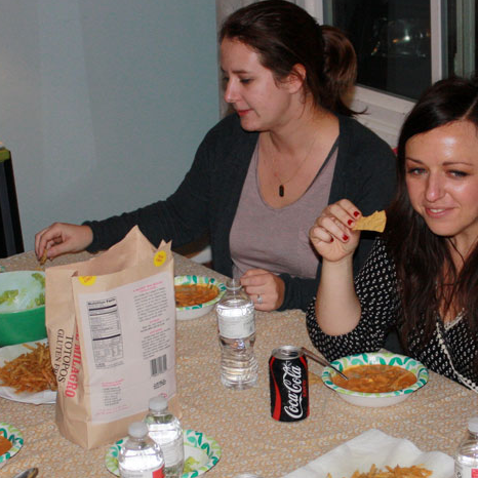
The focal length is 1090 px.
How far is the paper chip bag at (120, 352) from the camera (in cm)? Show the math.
Edges: (107, 249), (116, 438)
Physical size ≈ 33.8 cm
Size in the image = sqrt((116 - 107)^2 + (438 - 249)^2) = 189 px
Distance from the camera = focal length * physical size / size in the image = 1090 * 33.8 / 189 = 194.9 cm
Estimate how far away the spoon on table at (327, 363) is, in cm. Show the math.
Edges: (301, 348), (350, 378)
Physical size ≈ 12.1 cm
Size in the image = sqrt((350 - 301)^2 + (378 - 348)^2) = 57 px
Distance from the camera = focal length * physical size / size in the image = 1090 * 12.1 / 57 = 231.4 cm
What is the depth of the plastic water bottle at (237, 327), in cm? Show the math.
Edges: (234, 279), (239, 389)
Physical size ≈ 22.6 cm
Size in the image = sqrt((239 - 234)^2 + (389 - 279)^2) = 110 px
Distance from the camera = focal length * physical size / size in the image = 1090 * 22.6 / 110 = 223.9 cm
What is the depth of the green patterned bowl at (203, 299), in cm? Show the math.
Edges: (174, 278), (229, 279)
Physical size ≈ 12.8 cm
Size in the image = sqrt((229 - 174)^2 + (279 - 278)^2) = 55 px
Distance from the camera = focal length * physical size / size in the image = 1090 * 12.8 / 55 = 253.7 cm
